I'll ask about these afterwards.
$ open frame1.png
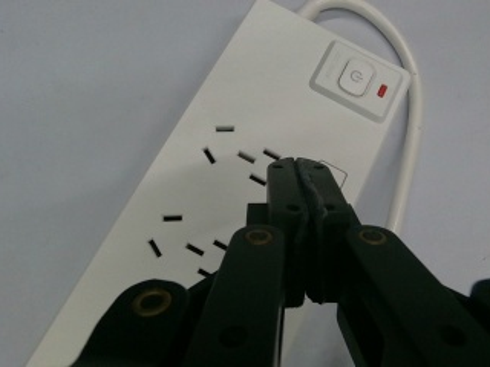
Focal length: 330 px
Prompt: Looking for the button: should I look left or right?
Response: Right.

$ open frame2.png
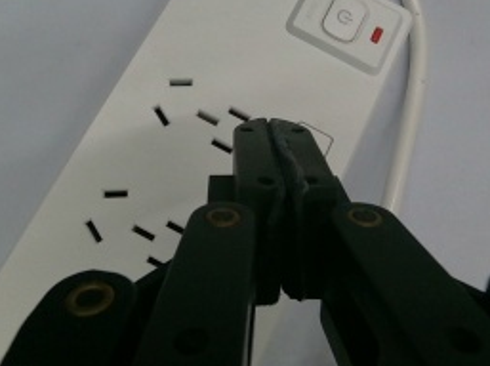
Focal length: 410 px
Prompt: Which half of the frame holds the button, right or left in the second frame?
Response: Right.

